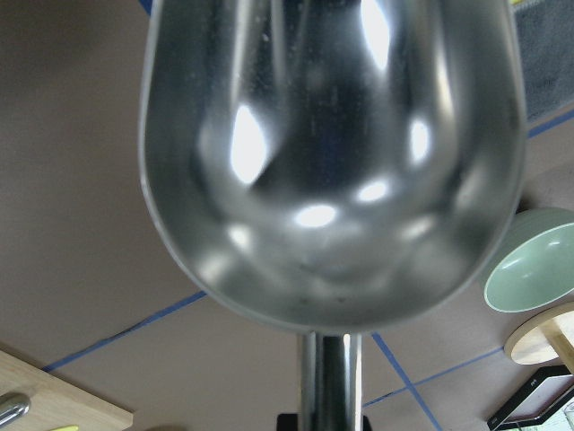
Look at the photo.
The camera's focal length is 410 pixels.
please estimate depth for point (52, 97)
About 27.9cm from the camera.

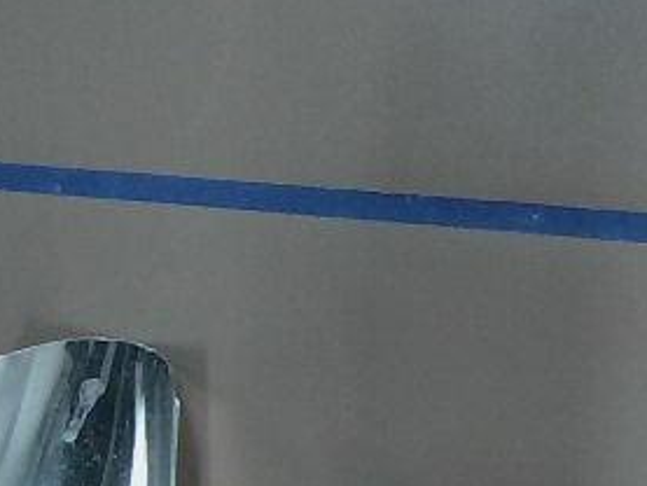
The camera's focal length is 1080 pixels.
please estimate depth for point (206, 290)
About 38.2cm from the camera.

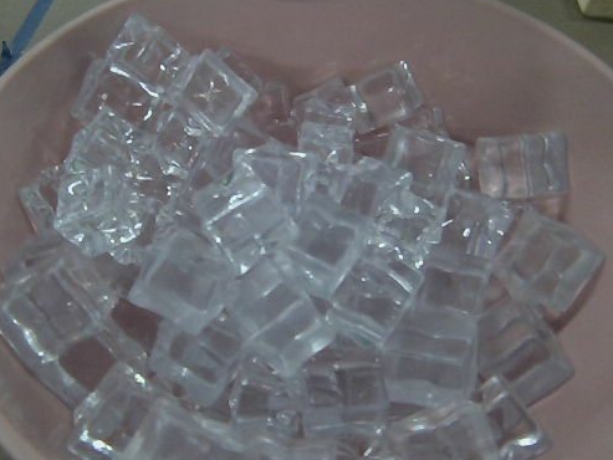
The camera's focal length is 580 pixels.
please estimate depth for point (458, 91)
About 22.7cm from the camera.

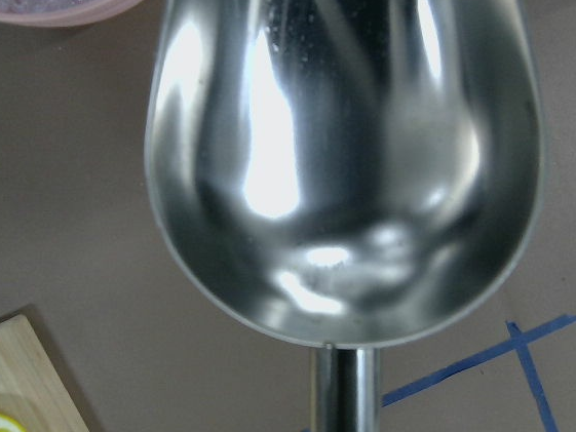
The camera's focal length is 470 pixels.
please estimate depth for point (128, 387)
About 36.2cm from the camera.

